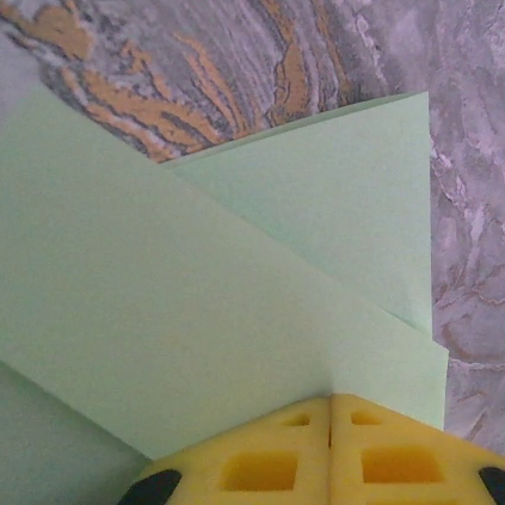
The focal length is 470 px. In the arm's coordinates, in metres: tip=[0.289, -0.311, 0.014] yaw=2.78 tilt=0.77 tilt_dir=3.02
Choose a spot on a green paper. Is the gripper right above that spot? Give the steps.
Green paper: pixel (336, 188)
Where the gripper would land: (322, 419)
Gap right in the picture ≈ -0.001 m
Gap up in the picture ≈ 0.047 m
Picture right, in the arm's axes = (cos(yaw), sin(yaw)) = (cos(2.78), sin(2.78)) = (-0.935, 0.354)
Picture up, in the arm's axes = (-sin(yaw), cos(yaw)) = (-0.354, -0.935)
Move = gap right × picture right + gap up × picture up = -0.001 × (-0.935, 0.354) + 0.047 × (-0.354, -0.935) = (-0.016, -0.044) m
New position = tip + move = (0.289, -0.311) + (-0.016, -0.044) = (0.273, -0.355) m
Distance to move = √((-0.016)² + (-0.044)²) = 0.047 m
Lined up (within 0.02 m)? 0.047 ≥ 0.02, so no
